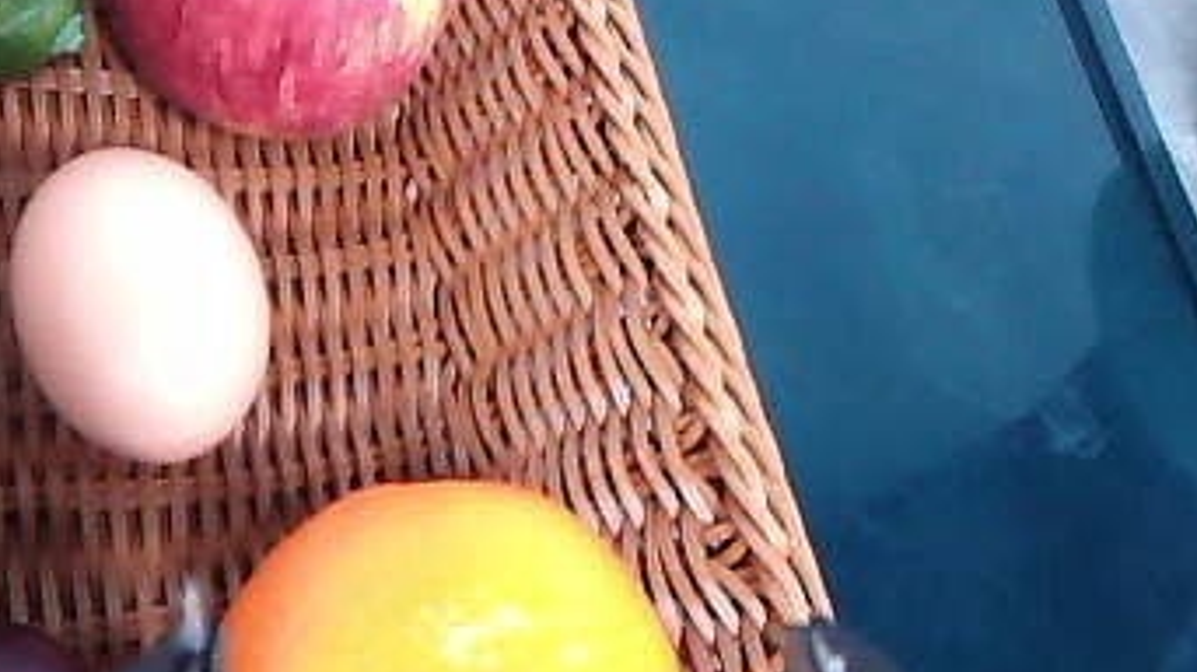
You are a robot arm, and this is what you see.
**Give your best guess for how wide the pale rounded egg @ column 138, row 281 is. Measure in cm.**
4.3 cm

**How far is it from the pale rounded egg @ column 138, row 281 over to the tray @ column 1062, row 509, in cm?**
22.7 cm

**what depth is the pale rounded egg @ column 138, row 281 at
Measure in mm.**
268 mm

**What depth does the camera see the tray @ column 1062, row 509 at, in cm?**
37.6 cm

